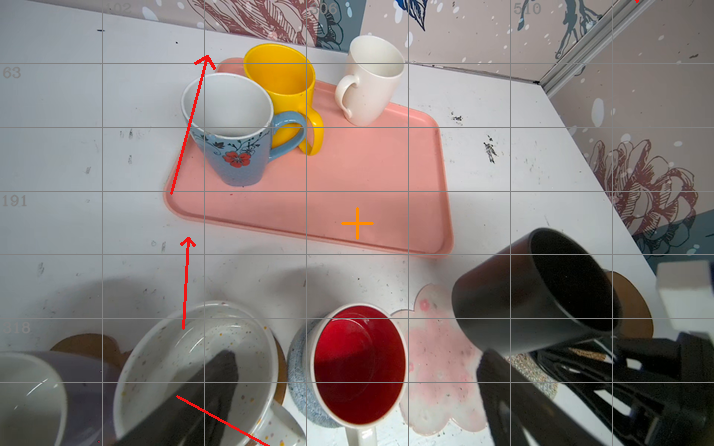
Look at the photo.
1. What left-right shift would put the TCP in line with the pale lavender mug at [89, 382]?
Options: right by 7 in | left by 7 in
left by 7 in
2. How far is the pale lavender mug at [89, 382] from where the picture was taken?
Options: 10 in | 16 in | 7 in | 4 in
7 in
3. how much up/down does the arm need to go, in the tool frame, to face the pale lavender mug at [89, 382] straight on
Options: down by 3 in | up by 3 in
down by 3 in
